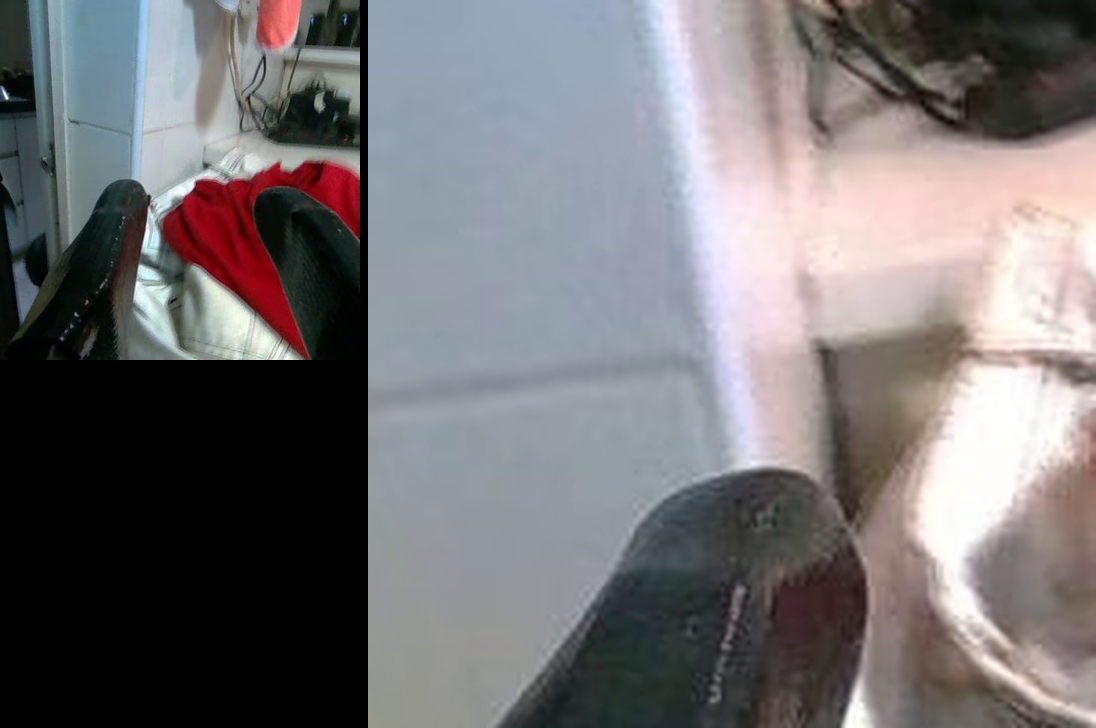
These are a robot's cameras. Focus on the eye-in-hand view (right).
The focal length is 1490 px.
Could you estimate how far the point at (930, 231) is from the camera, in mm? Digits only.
614
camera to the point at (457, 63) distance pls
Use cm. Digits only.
33.2
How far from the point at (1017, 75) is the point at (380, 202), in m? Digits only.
0.475
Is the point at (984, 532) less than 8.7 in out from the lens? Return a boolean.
False
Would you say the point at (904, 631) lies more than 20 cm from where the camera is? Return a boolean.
True
